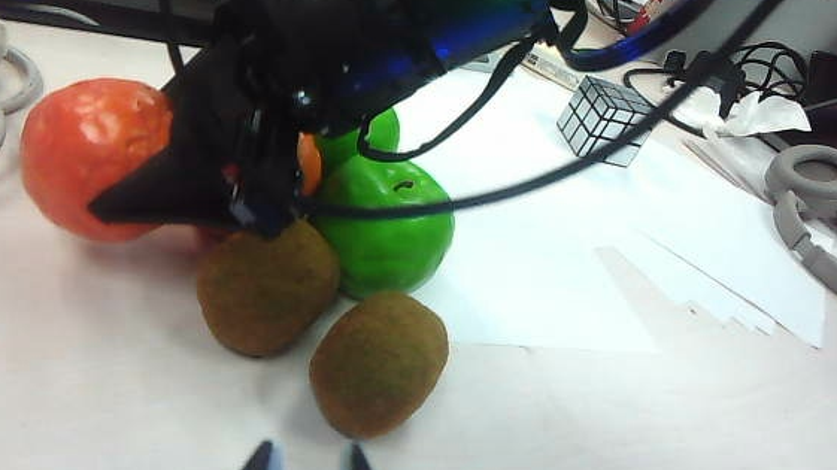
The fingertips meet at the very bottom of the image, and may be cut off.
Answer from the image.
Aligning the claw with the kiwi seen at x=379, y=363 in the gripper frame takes 1 cm to the right and 13 cm down.
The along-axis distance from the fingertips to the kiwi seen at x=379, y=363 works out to 15 cm.
